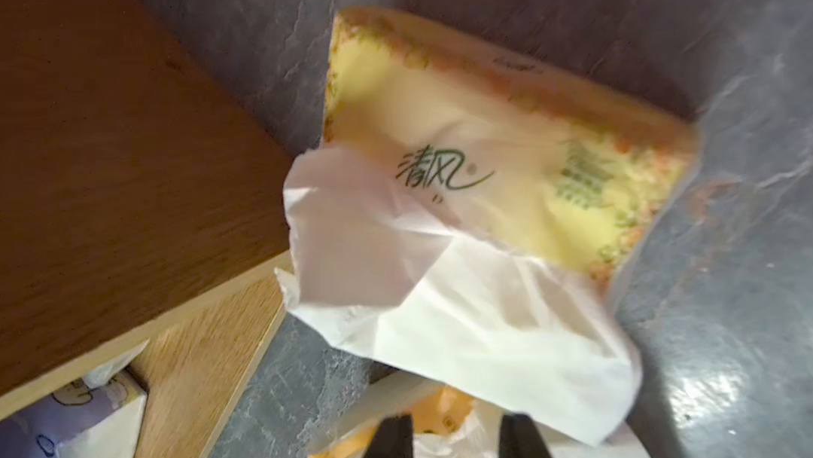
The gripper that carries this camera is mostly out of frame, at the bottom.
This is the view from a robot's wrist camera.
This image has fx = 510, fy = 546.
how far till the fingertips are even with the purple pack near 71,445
Approximately 131 millimetres.
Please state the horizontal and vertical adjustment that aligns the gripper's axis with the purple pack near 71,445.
222 millimetres left, 184 millimetres down.
